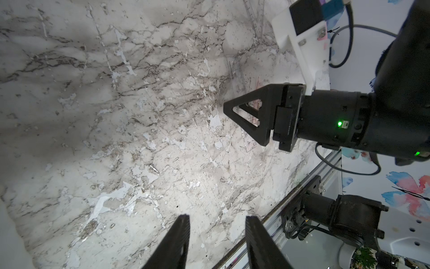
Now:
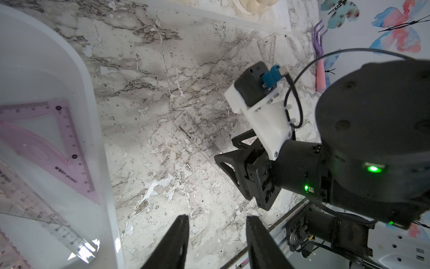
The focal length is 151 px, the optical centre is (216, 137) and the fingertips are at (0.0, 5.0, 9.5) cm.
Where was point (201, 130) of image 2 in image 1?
[166, 119]
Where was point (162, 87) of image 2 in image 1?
[96, 63]
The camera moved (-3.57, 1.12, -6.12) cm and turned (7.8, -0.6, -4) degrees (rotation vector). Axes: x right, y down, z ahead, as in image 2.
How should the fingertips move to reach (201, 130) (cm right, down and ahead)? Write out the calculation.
In image 1: (166, 119)
Lens distortion: small
Without the rotation = (166, 119) rotated by (-7.8, 0.6, 4) degrees = (169, 136)
Disparity in x = 169 - 201 = -32 px
Pixels from centre = 169 - 216 = -47 px
Depth = (focal length × move right - pixels from centre × move ahead) / disparity = (151 × (-3.57) - (-47) × (-6.12)) / (-32) = (-539.07 - 287.64) / (-32) = -826.71 / (-32) = 25.8 cm
Right of the camera ≈ -2.6 cm
Down from the camera ≈ -1.0 cm
From the fingertips = (right, down, depth) - fingertips = (-2.6, -1.0, 25.8) - (0.0, 5.0, 9.5) = (-2.6, -6.0, 16.3) cm
Between the fingers? no
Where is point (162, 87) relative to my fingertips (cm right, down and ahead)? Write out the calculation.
In image 1: (96, 63)
Lens distortion: small
Without the rotation = (96, 63) rotated by (-7.8, 0.6, 4) degrees = (110, 80)
Disparity in x = 110 - 162 = -52 px
Pixels from centre = 110 - 216 = -106 px
Depth = (focal length × move right - pixels from centre × move ahead) / disparity = (151 × (-3.57) - (-106) × (-6.12)) / (-52) = (-539.07 - 648.72) / (-52) = -1187.79 / (-52) = 22.8 cm
Right of the camera ≈ -8.3 cm
Down from the camera ≈ -7.0 cm
From the fingertips = (right, down, depth) - fingertips = (-8.3, -7.0, 22.8) - (0.0, 5.0, 9.5) = (-8.3, -12.0, 13.3) cm
Between the fingers? no
